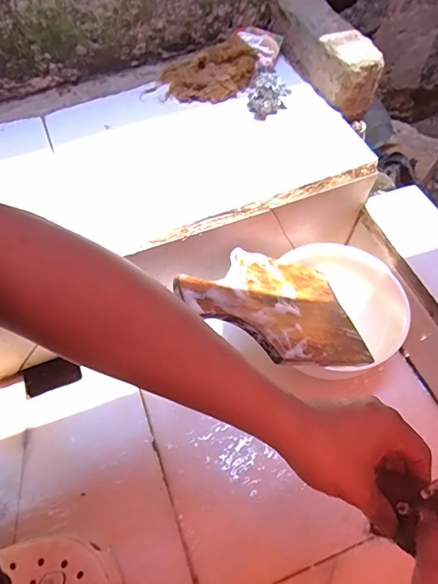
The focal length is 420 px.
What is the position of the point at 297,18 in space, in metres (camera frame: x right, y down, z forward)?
(0.114, -0.397, 0.609)

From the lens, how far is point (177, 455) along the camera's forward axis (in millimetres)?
561

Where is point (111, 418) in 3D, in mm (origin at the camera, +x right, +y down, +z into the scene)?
(-151, 178, 590)

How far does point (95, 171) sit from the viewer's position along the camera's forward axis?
2.093ft

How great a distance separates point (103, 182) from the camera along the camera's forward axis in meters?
0.65

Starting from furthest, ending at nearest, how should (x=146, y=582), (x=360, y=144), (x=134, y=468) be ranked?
(x=360, y=144)
(x=134, y=468)
(x=146, y=582)

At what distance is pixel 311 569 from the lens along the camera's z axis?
1.614 ft

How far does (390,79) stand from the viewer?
0.86 m

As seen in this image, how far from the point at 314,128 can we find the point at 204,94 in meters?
0.17

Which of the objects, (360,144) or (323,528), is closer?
(323,528)

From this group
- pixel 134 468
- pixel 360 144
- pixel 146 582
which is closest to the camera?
pixel 146 582

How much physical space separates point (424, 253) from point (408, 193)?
11.1 cm

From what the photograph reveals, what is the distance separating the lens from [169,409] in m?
0.59

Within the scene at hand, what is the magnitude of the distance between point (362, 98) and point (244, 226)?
0.26 metres

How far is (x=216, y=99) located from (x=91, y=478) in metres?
0.56

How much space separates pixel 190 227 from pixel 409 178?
0.41 m

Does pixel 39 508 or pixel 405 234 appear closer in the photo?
pixel 39 508

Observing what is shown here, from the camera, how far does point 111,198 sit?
2.190 ft

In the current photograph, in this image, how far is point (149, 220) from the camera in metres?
0.70

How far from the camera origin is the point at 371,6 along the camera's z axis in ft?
2.35

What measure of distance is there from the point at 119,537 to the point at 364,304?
0.46 metres

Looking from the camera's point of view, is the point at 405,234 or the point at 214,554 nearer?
the point at 214,554

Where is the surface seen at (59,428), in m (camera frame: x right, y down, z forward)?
(-0.222, 0.191, 0.586)
